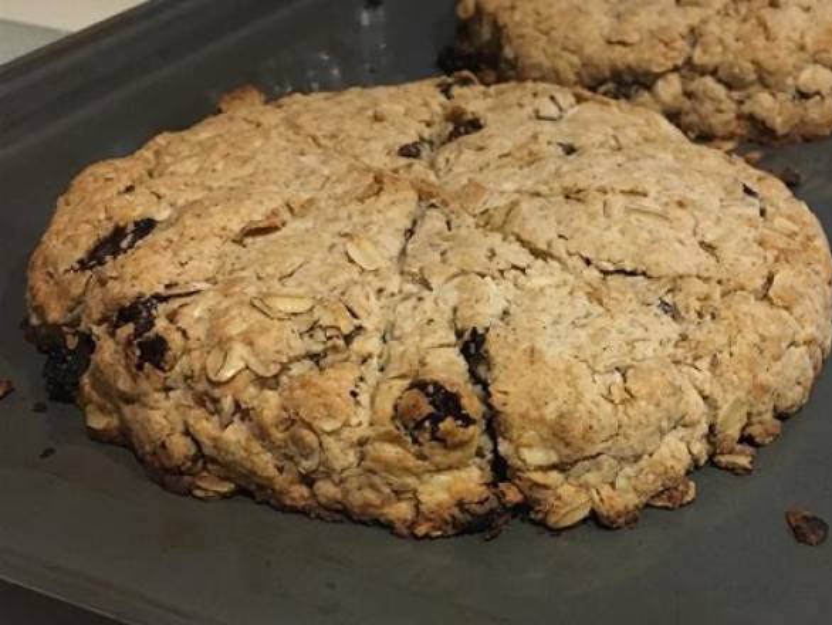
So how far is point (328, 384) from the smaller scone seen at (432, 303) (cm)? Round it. 3 centimeters.
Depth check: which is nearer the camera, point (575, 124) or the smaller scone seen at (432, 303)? The smaller scone seen at (432, 303).
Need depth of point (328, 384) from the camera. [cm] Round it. 38 centimeters.
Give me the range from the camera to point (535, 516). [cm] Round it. 39 centimeters.
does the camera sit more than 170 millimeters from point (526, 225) Yes.
